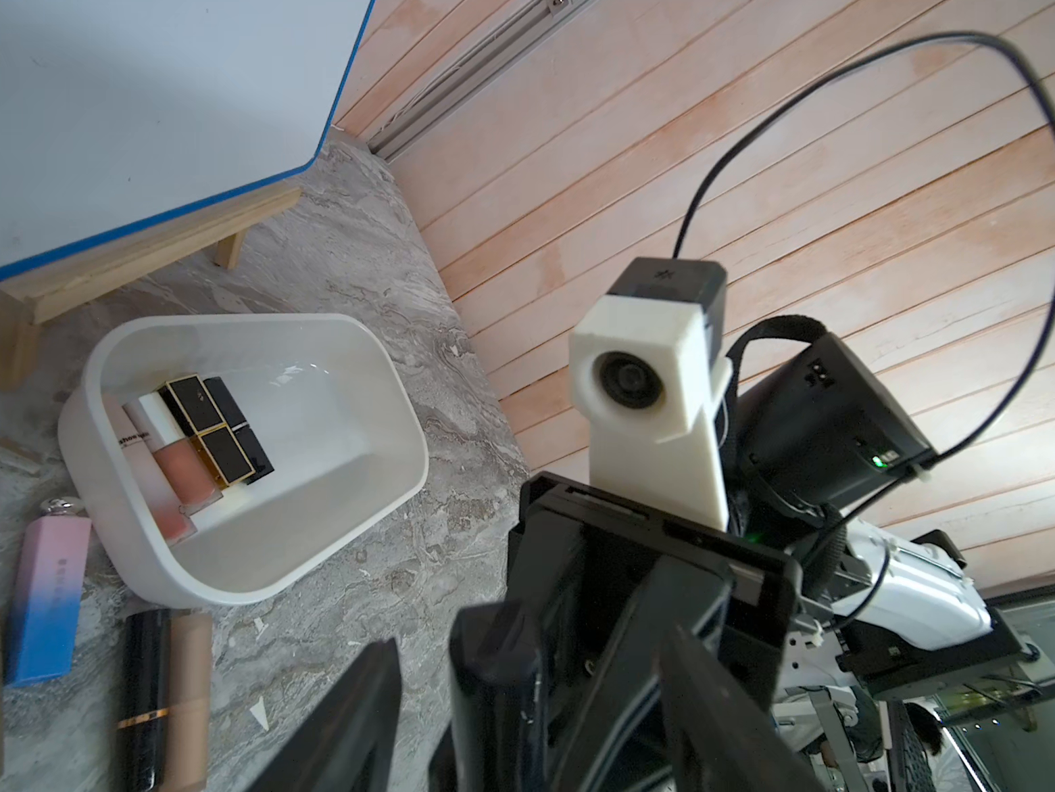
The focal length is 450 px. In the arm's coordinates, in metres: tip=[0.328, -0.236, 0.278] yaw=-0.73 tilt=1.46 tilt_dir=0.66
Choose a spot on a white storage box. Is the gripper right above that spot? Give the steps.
White storage box: pixel (309, 376)
Where the gripper would land: below the image
Error right in the image ~ 0.013 m
Error up in the image ~ 0.288 m
Image right, in the arm's axes = (cos(yaw), sin(yaw)) = (cos(-0.73), sin(-0.73)) = (0.745, -0.667)
Image up, in the arm's axes = (-sin(yaw), cos(yaw)) = (0.667, 0.745)
Move = error right * image right + error up * image up = 0.013 * (0.745, -0.667) + 0.288 * (0.667, 0.745) = (0.202, 0.206) m
New position = tip + move = (0.328, -0.236) + (0.202, 0.206) = (0.530, -0.030) m
Length of the move = sqrt(0.202**2 + 0.206**2) = 0.289 m
Lined up (within 0.02 m)? 0.289 >= 0.02, so no
